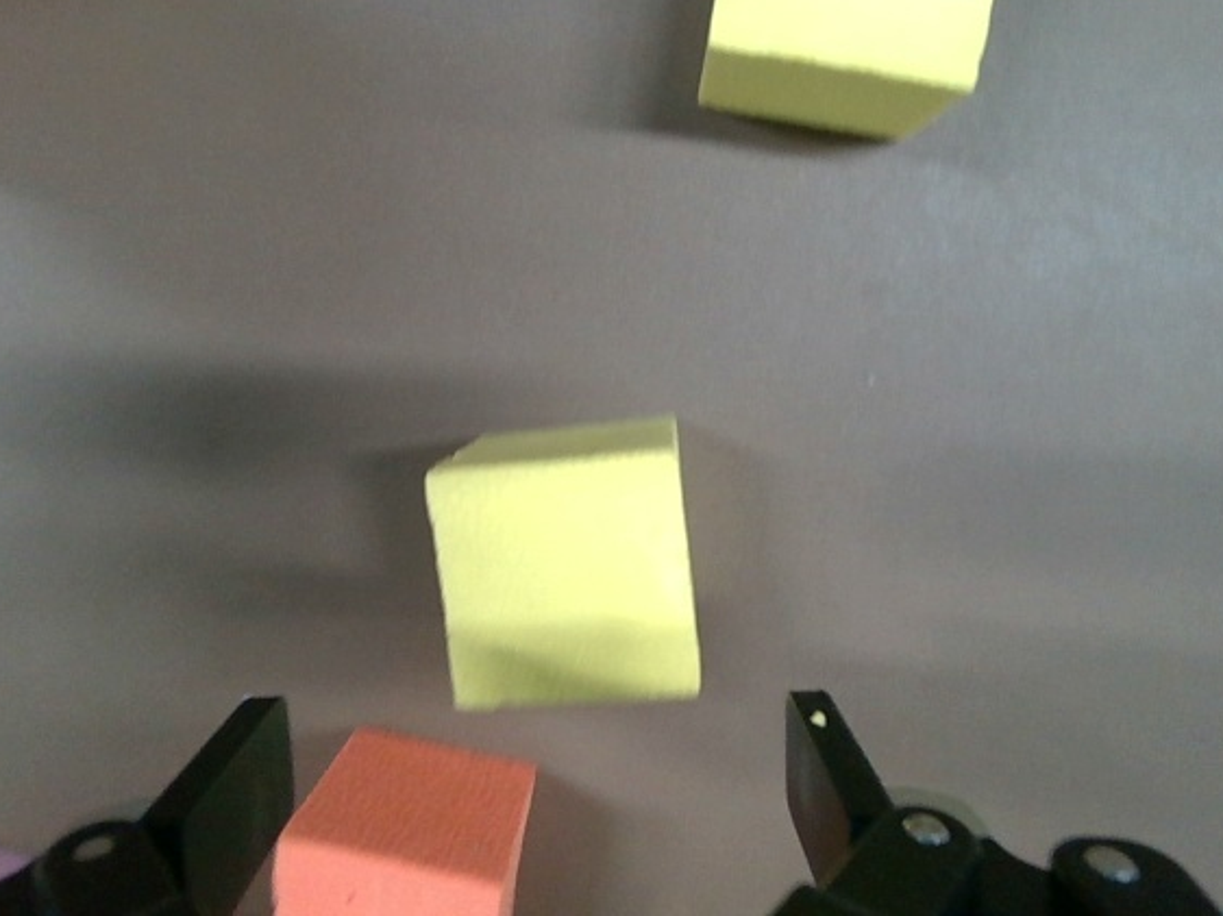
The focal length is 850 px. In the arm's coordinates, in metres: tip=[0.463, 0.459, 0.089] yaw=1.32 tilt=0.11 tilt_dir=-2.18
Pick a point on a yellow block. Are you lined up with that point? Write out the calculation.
Yellow block: at (564, 564)
Spot straight below the gripper: (563, 642)
Gap right in the image: about 0.000 m
Gap up in the image: about 0.019 m
Image right, in the arm's axes = (cos(yaw), sin(yaw)) = (cos(1.32), sin(1.32)) = (0.248, 0.969)
Image up, in the arm's axes = (-sin(yaw), cos(yaw)) = (-0.969, 0.248)
Move = gap right * image right + gap up * image up = 0.000 * (0.248, 0.969) + 0.019 * (-0.969, 0.248) = (-0.018, 0.005) m
Target = tip + move = (0.463, 0.459) + (-0.018, 0.005) = (0.445, 0.464) m
Distance to move = sqrt((-0.018)^2 + 0.005^2) = 0.019 m
Lined up (within 0.02 m)? 0.019 < 0.02, so yes
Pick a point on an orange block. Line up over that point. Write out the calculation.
Orange block: at (408, 825)
Spot straight below the gripper: (563, 642)
Gap right in the image: about -0.045 m
Gap up in the image: about -0.060 m
Image right, in the arm's axes = (cos(yaw), sin(yaw)) = (cos(1.32), sin(1.32)) = (0.248, 0.969)
Image up, in the arm's axes = (-sin(yaw), cos(yaw)) = (-0.969, 0.248)
Move = gap right * image right + gap up * image up = -0.045 * (0.248, 0.969) + (-0.060) * (-0.969, 0.248) = (0.047, -0.058) m
Target = tip + move = (0.463, 0.459) + (0.047, -0.058) = (0.510, 0.401) m
Distance to move = sqrt(0.047^2 + (-0.058)^2) = 0.075 m
Already lined up (within 0.02 m)? 0.075 >= 0.02, so no
